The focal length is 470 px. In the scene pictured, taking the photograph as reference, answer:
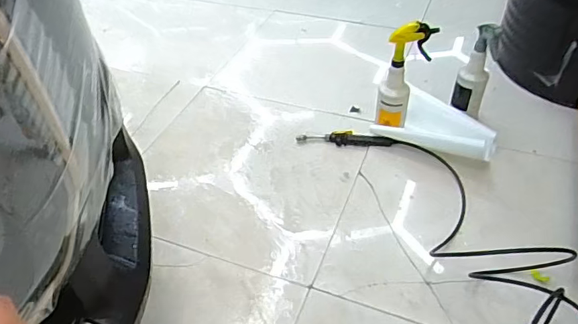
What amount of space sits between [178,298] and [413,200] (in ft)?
2.010

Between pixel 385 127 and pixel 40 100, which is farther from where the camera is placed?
pixel 385 127

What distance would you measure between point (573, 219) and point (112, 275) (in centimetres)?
107.3

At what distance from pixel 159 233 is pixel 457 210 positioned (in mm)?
711

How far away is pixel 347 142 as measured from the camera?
1.314 meters

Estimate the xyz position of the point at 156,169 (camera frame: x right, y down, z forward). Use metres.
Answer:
(-0.360, 0.019, 1.266)

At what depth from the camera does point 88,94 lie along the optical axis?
60.0cm

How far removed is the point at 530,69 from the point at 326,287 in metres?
1.109

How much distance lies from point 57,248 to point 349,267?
2.131 feet

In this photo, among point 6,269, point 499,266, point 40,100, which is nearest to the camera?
point 6,269

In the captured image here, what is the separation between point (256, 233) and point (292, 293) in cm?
18.1

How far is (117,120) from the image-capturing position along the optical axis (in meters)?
0.761

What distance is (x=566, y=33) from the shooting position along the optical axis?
54.73 inches

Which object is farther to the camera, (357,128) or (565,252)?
(357,128)

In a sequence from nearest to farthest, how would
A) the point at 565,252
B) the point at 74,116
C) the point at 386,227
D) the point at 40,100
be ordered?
the point at 40,100 < the point at 74,116 < the point at 565,252 < the point at 386,227

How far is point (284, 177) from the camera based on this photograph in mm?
1238

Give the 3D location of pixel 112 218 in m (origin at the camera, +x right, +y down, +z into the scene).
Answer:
(-0.273, 0.088, 0.719)

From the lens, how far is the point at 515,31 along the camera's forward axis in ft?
5.438

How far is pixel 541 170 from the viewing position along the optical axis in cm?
132.1

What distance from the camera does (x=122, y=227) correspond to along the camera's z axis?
0.718 metres

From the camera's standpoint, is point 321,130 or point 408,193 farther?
point 321,130

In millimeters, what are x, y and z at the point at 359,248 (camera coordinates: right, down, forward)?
(158, 192, 1038)

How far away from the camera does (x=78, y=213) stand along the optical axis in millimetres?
542
